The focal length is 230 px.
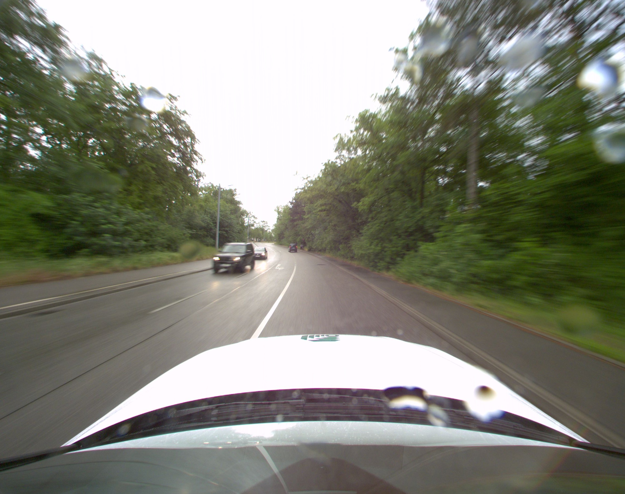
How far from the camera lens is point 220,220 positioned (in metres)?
35.5

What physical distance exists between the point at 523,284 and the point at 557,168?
2.93 metres

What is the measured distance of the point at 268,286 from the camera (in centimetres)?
933

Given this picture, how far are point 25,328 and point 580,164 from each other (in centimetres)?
1237

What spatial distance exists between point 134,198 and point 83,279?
11635 millimetres

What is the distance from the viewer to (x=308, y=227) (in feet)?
150

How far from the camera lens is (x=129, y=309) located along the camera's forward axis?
5.98m

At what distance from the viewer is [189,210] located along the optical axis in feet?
106

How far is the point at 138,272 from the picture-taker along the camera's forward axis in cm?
1258

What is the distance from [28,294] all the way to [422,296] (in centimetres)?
1147

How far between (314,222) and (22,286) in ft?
135

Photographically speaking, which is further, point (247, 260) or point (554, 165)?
point (247, 260)

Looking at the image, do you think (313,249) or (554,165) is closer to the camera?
(554,165)

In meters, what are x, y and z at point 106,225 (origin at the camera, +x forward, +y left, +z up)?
(12.25, 11.02, 1.02)

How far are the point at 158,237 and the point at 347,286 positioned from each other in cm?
1757

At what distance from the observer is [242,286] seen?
9.43 metres

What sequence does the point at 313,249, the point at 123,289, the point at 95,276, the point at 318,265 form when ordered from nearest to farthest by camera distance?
the point at 123,289 < the point at 95,276 < the point at 318,265 < the point at 313,249

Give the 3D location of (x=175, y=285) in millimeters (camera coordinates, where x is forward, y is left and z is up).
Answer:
(9722, 5891, -1625)

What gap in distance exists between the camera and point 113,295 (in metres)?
7.62

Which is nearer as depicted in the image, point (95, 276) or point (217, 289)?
point (217, 289)

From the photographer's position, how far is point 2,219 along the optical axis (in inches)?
397

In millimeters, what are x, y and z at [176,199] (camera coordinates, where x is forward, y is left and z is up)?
(23856, 14353, 4625)

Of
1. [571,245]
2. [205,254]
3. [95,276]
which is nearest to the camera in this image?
[571,245]
